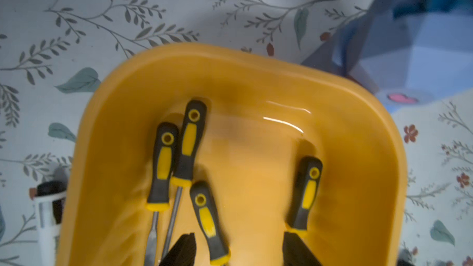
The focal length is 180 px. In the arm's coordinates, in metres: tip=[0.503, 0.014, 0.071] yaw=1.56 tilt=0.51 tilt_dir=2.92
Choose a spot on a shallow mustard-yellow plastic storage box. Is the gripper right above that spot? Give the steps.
Shallow mustard-yellow plastic storage box: at (286, 111)
Spot straight below the gripper: (229, 209)
Gap right in the image ≈ 0.045 m
Gap up in the image ≈ 0.075 m
Image right, in the arm's axes = (cos(yaw), sin(yaw)) = (cos(1.56), sin(1.56)) = (0.011, 1.000)
Image up, in the arm's axes = (-sin(yaw), cos(yaw)) = (-1.000, 0.011)
Move = gap right · image right + gap up · image up = 0.045 · (0.011, 1.000) + 0.075 · (-1.000, 0.011) = (-0.075, 0.046) m
Goal = tip + move = (0.503, 0.014) + (-0.075, 0.046) = (0.428, 0.060) m
Length of the move = √((-0.075)² + 0.046²) = 0.088 m
Lined up (within 0.02 m)? 0.088 ≥ 0.02, so no
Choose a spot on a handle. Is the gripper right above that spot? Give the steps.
Handle: at (203, 200)
Spot straight below the gripper: (229, 209)
Gap right in the image ≈ -0.020 m
Gap up in the image ≈ 0.011 m
Image right, in the arm's axes = (cos(yaw), sin(yaw)) = (cos(1.56), sin(1.56)) = (0.011, 1.000)
Image up, in the arm's axes = (-sin(yaw), cos(yaw)) = (-1.000, 0.011)
Move = gap right · image right + gap up · image up = -0.020 · (0.011, 1.000) + 0.011 · (-1.000, 0.011) = (-0.011, -0.020) m
Goal = tip + move = (0.503, 0.014) + (-0.011, -0.020) = (0.492, -0.006) m
Length of the move = √((-0.011)² + (-0.020)²) = 0.023 m
Lined up (within 0.02 m)? 0.023 ≥ 0.02, so no
